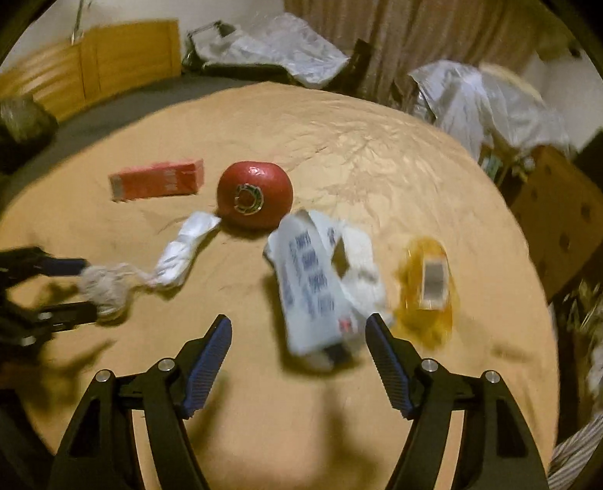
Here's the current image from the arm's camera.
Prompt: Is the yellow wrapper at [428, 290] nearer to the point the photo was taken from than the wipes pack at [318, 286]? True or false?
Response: false

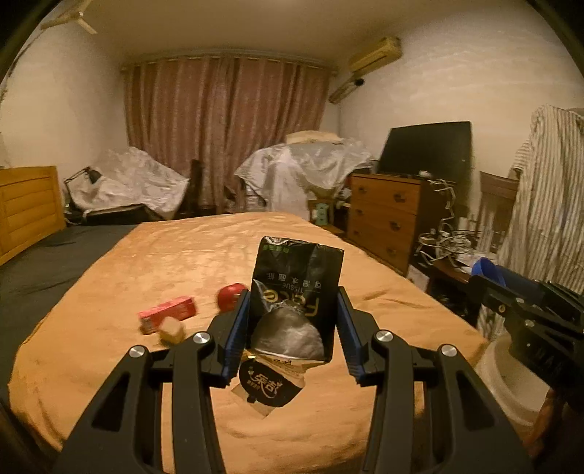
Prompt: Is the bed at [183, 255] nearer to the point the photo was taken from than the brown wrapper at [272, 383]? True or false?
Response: false

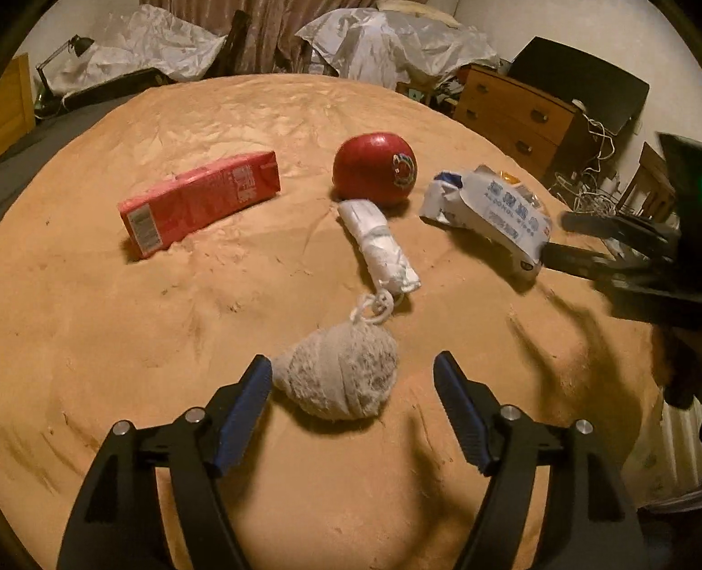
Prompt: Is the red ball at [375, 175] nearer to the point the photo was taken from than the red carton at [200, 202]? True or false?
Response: false

